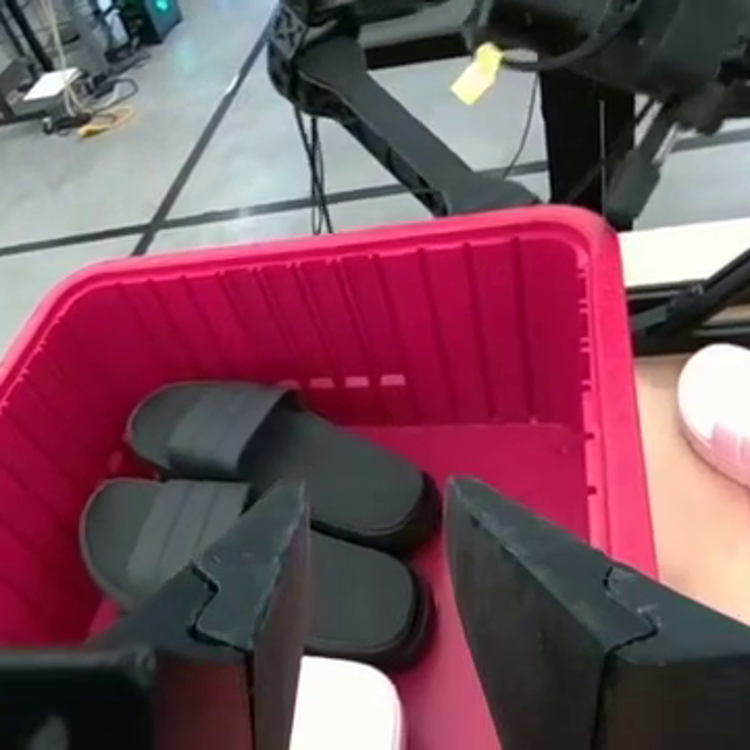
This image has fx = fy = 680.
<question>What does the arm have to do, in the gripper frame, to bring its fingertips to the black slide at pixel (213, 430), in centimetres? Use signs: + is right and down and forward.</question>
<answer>[-9.0, 16.9, 40.7]</answer>
